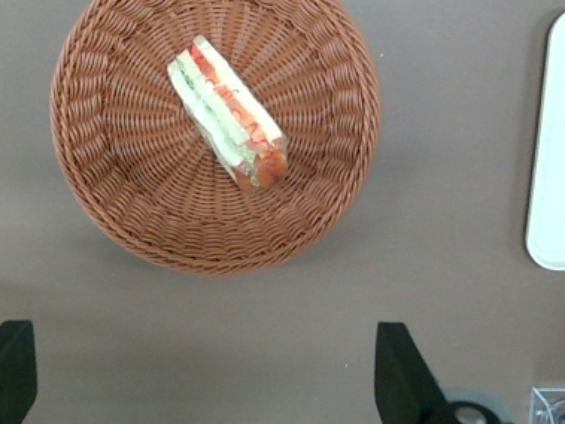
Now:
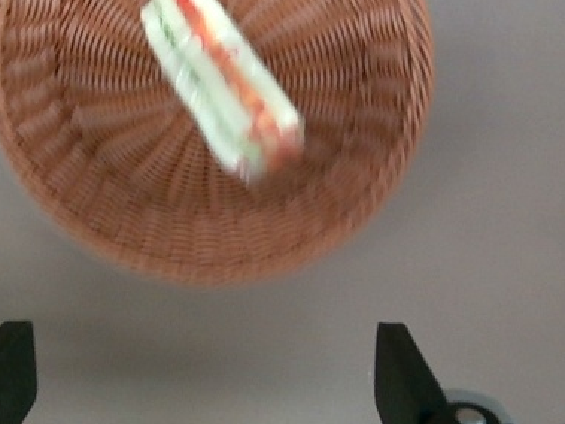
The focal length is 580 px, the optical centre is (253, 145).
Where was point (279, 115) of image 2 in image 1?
[268, 132]
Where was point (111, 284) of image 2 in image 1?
[134, 285]
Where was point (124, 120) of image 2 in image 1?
[151, 149]
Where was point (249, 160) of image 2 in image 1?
[248, 162]
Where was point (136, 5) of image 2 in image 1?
[163, 63]
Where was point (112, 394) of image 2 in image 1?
[131, 386]
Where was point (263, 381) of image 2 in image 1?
[257, 372]
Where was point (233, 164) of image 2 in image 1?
[236, 165]
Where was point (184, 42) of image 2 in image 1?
[200, 86]
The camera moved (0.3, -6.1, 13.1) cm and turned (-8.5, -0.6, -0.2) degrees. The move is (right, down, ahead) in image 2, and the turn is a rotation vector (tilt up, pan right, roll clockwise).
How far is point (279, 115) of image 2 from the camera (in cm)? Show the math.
Match in image 1: (268, 132)
Lens distortion: small
Corrected for the turn = (268, 132) rotated by (8.5, 0.6, 0.2) degrees = (275, 45)
Parallax in y = 45 − 115 = -70 px
Pixels from centre = 45 − 145 = -100 px
Depth = (focal length × move down − pixels from centre × move ahead) / parallax = (580 × (-6.1) − (-100) × 13.1) / (-70) = (-3538 − (-1310)) / (-70) = -2228 / (-70) = 31.8 cm
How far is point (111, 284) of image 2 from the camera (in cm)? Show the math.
Match in image 1: (134, 285)
Lens distortion: small
Corrected for the turn = (134, 285) rotated by (8.5, 0.6, 0.2) degrees = (143, 196)
Parallax in y = 196 − 284 = -88 px
Pixels from centre = 196 − 145 = 51 px
Depth = (focal length × move down − pixels from centre × move ahead) / parallax = (580 × (-6.1) − 51 × 13.1) / (-88) = (-3538 − 668.1) / (-88) = -4206.1 / (-88) = 47.8 cm
